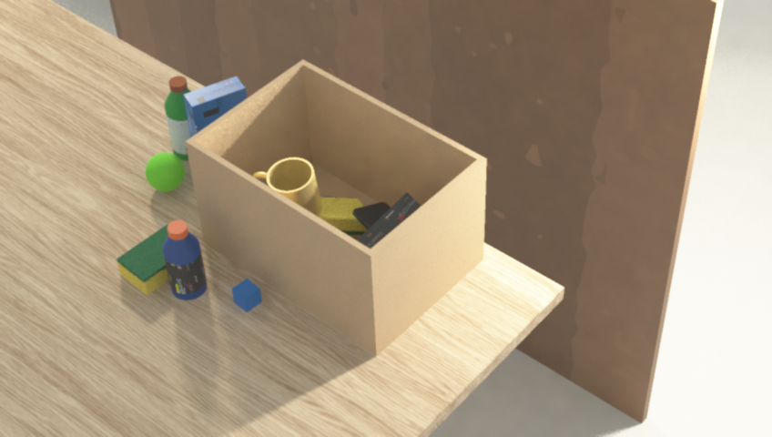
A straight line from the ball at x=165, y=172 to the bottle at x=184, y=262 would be 0.8 feet long.
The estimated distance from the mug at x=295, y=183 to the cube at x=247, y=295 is 0.6 feet.
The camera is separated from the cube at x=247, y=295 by 6.7 feet.
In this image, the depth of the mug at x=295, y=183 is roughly 6.7 feet.
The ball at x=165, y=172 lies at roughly 7.2 feet from the camera.
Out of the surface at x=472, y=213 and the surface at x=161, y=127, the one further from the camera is the surface at x=161, y=127.
